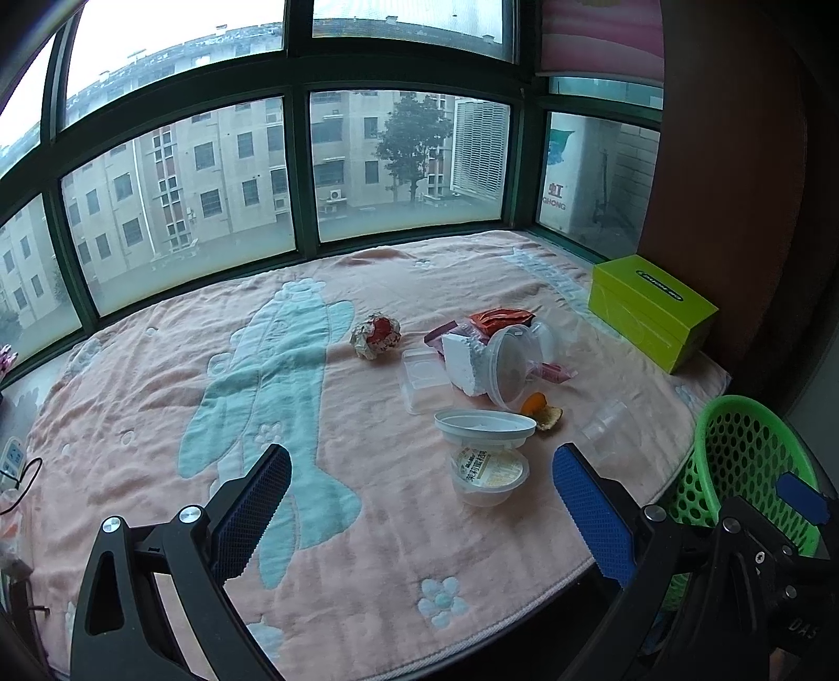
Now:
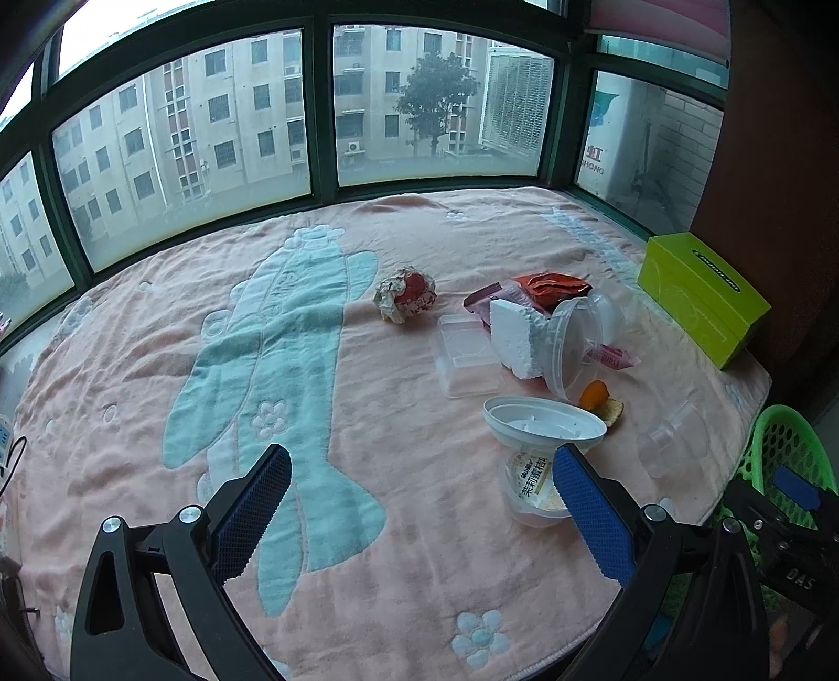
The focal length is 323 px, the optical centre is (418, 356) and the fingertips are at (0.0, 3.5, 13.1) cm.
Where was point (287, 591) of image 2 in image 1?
[282, 566]
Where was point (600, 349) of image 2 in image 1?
[541, 367]
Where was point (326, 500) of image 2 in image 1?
[314, 494]
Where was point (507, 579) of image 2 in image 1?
[460, 551]
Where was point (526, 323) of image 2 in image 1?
[467, 350]
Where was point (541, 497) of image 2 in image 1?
[482, 481]
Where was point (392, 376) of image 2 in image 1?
[366, 400]
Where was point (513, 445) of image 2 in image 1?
[457, 441]
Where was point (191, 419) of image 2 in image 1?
[202, 439]
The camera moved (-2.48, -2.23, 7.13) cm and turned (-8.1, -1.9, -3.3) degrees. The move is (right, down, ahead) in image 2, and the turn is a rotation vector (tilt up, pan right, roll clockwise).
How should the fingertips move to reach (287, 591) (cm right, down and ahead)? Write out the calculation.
In image 1: (282, 566)
Lens distortion: too large to triangulate
Estimated depth ~ 15.9 cm
Right of the camera ~ -8.7 cm
Down from the camera ~ 15.6 cm
From the fingertips = (right, down, depth) - fingertips = (-8.7, 15.6, 15.9) - (0.0, 3.5, 13.1) = (-8.7, 12.1, 2.8) cm
Would closing now pinch that exact spot? no
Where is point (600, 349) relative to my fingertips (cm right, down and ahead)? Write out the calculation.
In image 1: (541, 367)
Lens distortion: too large to triangulate
Estimated depth ~ 29.7 cm
Right of the camera ~ 18.9 cm
Down from the camera ~ -0.7 cm
From the fingertips = (right, down, depth) - fingertips = (18.9, -0.7, 29.7) - (0.0, 3.5, 13.1) = (18.9, -4.2, 16.6) cm
Would closing now pinch that exact spot? no
